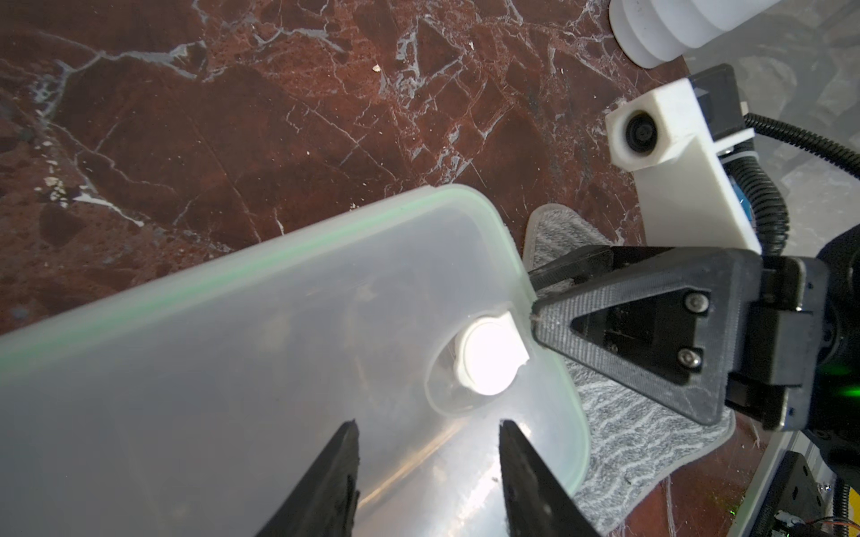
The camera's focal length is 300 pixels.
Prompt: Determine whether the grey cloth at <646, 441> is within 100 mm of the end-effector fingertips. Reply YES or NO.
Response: NO

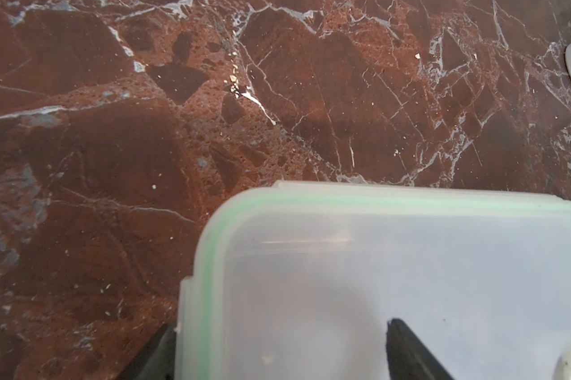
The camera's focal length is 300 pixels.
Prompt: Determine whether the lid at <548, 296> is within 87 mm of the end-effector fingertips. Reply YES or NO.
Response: NO

